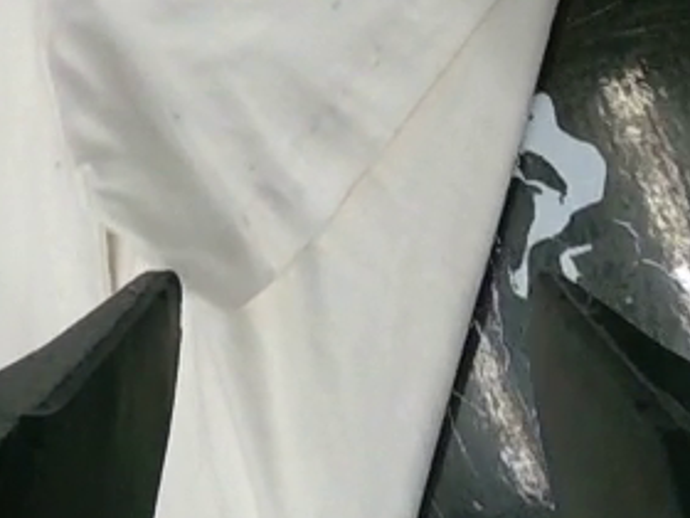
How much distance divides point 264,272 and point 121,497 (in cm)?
18.1

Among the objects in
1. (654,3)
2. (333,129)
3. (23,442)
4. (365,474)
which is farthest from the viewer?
(365,474)

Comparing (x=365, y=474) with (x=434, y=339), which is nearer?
(x=434, y=339)

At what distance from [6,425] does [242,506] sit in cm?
27.4

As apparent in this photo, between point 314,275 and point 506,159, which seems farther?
point 314,275

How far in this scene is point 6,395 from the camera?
0.097 m

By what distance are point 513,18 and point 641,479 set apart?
0.485ft

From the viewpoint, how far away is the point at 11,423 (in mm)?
90

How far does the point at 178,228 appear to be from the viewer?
30.6 cm

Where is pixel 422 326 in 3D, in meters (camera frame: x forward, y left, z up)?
(0.275, -0.022, -0.019)

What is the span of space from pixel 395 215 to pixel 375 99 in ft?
0.110

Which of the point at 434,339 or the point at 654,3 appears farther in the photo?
the point at 434,339

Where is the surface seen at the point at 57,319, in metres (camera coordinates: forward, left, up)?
(0.376, 0.110, -0.023)

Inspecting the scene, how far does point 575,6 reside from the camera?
0.217 meters

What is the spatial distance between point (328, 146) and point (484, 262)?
0.172 feet

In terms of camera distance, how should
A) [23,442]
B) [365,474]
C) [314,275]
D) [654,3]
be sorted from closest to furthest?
[23,442], [654,3], [314,275], [365,474]

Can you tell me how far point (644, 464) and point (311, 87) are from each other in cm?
18.1

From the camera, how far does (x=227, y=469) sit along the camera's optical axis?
34.9 centimetres

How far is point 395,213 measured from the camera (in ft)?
0.865

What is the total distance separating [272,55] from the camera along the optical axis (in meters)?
0.260

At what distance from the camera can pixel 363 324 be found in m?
0.287

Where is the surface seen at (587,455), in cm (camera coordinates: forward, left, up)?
(11.6, -2.9, -2.3)

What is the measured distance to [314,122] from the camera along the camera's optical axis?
261mm
